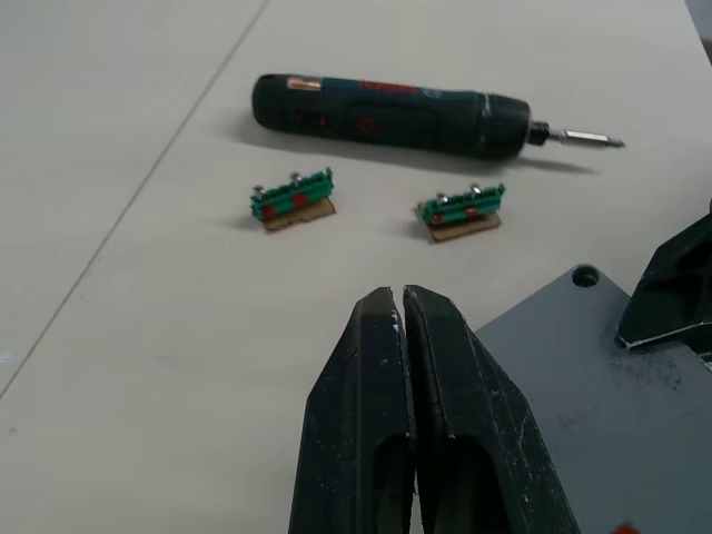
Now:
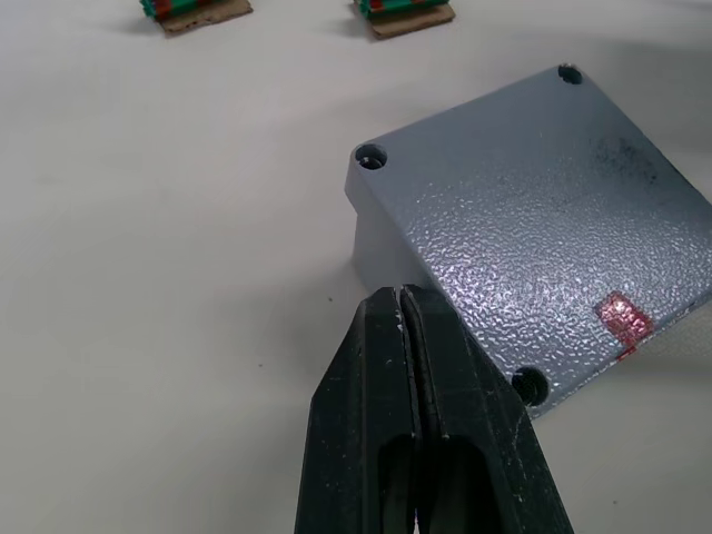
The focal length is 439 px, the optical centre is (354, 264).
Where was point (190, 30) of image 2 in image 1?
[286, 228]
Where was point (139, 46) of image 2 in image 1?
[246, 240]
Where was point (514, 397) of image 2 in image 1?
on the gripper
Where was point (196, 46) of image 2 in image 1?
[290, 242]
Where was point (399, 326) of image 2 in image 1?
on the gripper
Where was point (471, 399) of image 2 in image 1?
on the gripper
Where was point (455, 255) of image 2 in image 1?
hidden
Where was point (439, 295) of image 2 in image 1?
on the gripper
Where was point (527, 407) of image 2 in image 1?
on the gripper
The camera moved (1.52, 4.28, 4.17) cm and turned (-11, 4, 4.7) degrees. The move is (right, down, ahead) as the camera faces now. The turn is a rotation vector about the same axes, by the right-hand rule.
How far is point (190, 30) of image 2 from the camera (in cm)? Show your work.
In image 1: (286, 228)
Lens distortion: small
Without the rotation = (286, 228) rotated by (11, -4, -4.7) degrees = (245, 147)
Disparity in y = 147 − 30 = 117 px
Pixels from centre = 147 − 264 = -117 px
Depth = (focal length × move down − pixels from centre × move ahead) ÷ disparity = (439 × 4.28 − (-117) × 4.17) ÷ 117 = (1878.92 − (-487.89)) ÷ 117 = 2366.81 ÷ 117 = 20.2 cm
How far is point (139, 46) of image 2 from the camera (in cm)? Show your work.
In image 1: (246, 240)
Lens distortion: small
Without the rotation = (246, 240) rotated by (11, -4, -4.7) degrees = (204, 163)
Disparity in y = 163 − 46 = 117 px
Pixels from centre = 163 − 264 = -101 px
Depth = (focal length × move down − pixels from centre × move ahead) ÷ disparity = (439 × 4.28 − (-101) × 4.17) ÷ 117 = (1878.92 − (-421.17)) ÷ 117 = 2300.09 ÷ 117 = 19.7 cm
